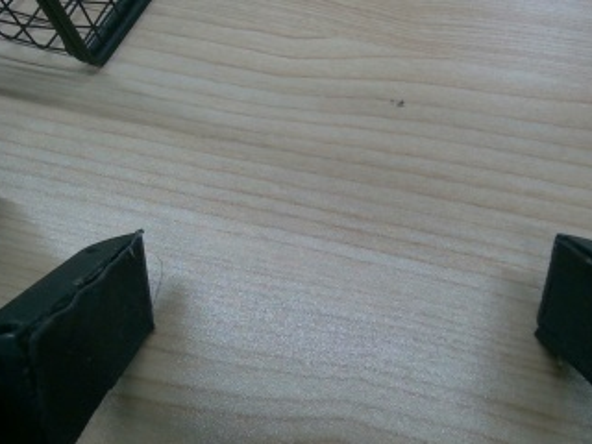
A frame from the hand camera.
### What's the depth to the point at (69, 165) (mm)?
It's roughly 119 mm from the lens.

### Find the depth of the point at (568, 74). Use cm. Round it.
Close to 13 cm.

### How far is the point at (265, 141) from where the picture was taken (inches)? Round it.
About 5 in from the camera.

